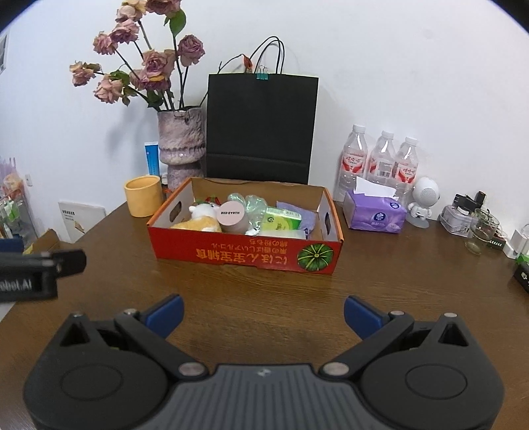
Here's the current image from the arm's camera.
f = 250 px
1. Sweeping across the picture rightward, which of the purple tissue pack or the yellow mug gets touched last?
The purple tissue pack.
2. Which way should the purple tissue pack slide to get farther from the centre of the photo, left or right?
Right.
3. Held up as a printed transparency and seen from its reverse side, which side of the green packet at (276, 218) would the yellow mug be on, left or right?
Right.
